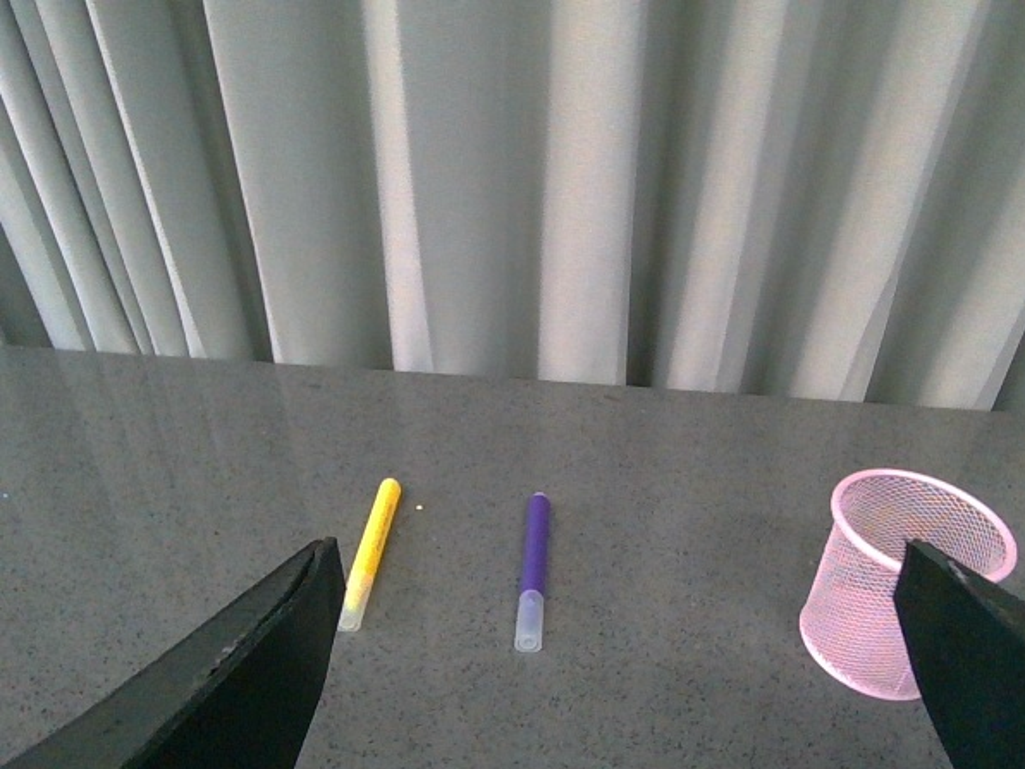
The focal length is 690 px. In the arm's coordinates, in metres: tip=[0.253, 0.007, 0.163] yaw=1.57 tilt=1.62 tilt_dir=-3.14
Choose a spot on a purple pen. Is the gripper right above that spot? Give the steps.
Purple pen: at (530, 570)
Going straight down, the gripper lands: below the picture
Error right in the picture: about -0.016 m
Error up in the picture: about 0.269 m
Picture right, in the arm's axes = (cos(yaw), sin(yaw)) = (cos(1.57), sin(1.57)) = (0.001, 1.000)
Picture up, in the arm's axes = (-sin(yaw), cos(yaw)) = (-1.000, 0.001)
Move = error right * picture right + error up * picture up = -0.016 * (0.001, 1.000) + 0.269 * (-1.000, 0.001) = (-0.269, -0.016) m
Target = tip + move = (0.253, 0.007) + (-0.269, -0.016) = (-0.016, -0.009) m
Length of the move = sqrt((-0.269)^2 + (-0.016)^2) = 0.269 m
Lined up (within 0.02 m)? 0.269 >= 0.02, so no
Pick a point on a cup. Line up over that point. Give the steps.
Cup: at (847, 606)
Going straight down, the gripper lands: below the picture
Error right in the picture: about 0.155 m
Error up in the picture: about 0.201 m
Picture right, in the arm's axes = (cos(yaw), sin(yaw)) = (cos(1.57), sin(1.57)) = (0.001, 1.000)
Picture up, in the arm's axes = (-sin(yaw), cos(yaw)) = (-1.000, 0.001)
Move = error right * picture right + error up * picture up = 0.155 * (0.001, 1.000) + 0.201 * (-1.000, 0.001) = (-0.201, 0.155) m
Target = tip + move = (0.253, 0.007) + (-0.201, 0.155) = (0.052, 0.162) m
Length of the move = sqrt((-0.201)^2 + 0.155^2) = 0.254 m
Lined up before moving (within 0.02 m)? 0.254 >= 0.02, so no
